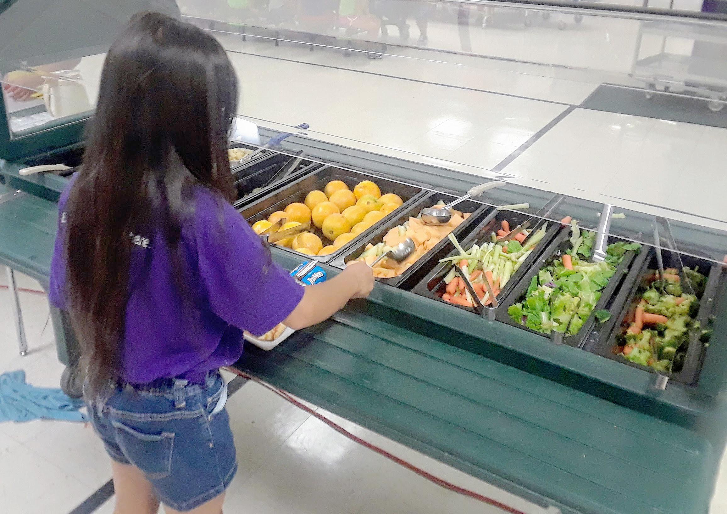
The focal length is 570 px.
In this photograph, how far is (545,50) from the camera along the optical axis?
3.59 ft

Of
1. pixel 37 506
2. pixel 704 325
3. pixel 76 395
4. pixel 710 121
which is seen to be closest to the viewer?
pixel 710 121

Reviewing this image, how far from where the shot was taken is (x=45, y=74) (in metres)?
1.77

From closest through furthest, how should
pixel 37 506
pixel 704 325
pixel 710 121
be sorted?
pixel 710 121 → pixel 704 325 → pixel 37 506

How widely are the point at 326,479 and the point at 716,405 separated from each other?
1159mm

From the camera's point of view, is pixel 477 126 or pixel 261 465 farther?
pixel 261 465

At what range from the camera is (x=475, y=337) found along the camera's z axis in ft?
3.81

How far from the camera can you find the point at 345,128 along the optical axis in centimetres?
135

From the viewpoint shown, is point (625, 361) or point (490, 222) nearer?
point (625, 361)

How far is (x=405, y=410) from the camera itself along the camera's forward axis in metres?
1.05

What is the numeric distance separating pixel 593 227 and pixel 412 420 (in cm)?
72

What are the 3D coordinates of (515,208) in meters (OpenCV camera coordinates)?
(0.38, -0.12, 1.41)

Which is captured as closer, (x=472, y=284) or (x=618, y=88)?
(x=618, y=88)

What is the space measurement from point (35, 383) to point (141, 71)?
1.68 m

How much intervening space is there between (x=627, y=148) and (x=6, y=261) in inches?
62.5

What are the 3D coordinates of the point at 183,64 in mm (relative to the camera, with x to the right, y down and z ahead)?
(-265, -284, 836)

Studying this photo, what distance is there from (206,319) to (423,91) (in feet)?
2.33

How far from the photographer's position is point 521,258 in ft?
4.58

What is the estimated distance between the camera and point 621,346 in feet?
3.83

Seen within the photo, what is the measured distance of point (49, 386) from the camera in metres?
2.06

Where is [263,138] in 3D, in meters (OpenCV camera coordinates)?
(-0.32, -0.38, 1.80)

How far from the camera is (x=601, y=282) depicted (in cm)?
130

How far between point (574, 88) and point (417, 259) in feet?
1.80
